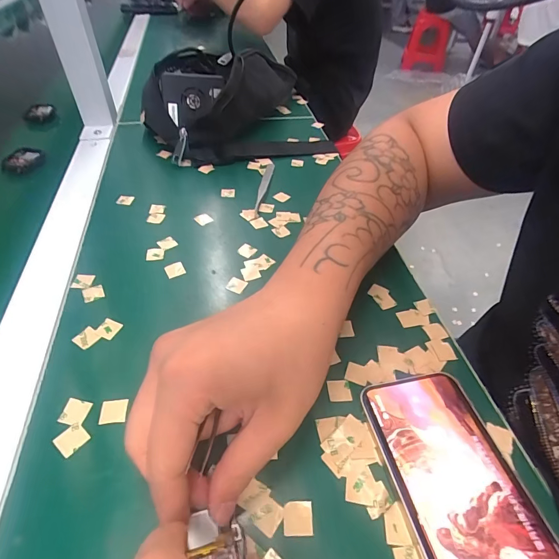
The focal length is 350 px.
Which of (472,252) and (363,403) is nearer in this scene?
(363,403)

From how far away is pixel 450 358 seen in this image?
261 millimetres

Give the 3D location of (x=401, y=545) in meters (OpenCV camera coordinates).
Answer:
(0.063, 0.137, 0.181)

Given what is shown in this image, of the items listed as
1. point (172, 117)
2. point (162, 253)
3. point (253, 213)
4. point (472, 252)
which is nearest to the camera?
point (162, 253)

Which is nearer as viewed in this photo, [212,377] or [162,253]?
[212,377]

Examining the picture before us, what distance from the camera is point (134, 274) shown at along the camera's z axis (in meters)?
0.308

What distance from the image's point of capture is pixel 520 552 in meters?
0.175

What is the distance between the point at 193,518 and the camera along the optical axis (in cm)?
17.4

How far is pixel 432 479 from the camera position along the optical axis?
0.645 feet

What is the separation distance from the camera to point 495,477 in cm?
19.9

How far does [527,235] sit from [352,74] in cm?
104.7

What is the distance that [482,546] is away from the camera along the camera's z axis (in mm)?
176

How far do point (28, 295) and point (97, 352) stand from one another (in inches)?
14.74

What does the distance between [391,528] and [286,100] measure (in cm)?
59.9

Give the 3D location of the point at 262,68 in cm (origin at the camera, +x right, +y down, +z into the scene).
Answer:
(-2.5, -31.7, 53.0)

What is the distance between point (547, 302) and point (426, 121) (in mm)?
192

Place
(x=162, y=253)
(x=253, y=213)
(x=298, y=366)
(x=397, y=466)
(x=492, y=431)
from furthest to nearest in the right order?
(x=253, y=213) → (x=162, y=253) → (x=492, y=431) → (x=397, y=466) → (x=298, y=366)

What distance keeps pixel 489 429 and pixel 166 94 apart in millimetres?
460

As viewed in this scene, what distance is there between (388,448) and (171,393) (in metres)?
0.135

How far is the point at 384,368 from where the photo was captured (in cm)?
25.2

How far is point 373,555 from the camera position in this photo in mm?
178

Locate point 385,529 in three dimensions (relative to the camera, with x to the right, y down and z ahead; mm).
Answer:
(56, 131, 185)

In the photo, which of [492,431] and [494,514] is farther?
[492,431]
